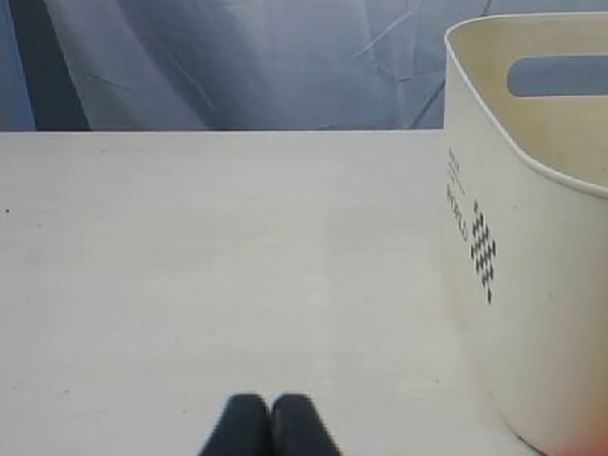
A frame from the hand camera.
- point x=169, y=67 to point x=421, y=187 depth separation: 285 mm
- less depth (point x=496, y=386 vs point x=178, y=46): point x=496, y=386
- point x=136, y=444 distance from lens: 361 mm
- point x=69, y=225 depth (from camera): 549 mm
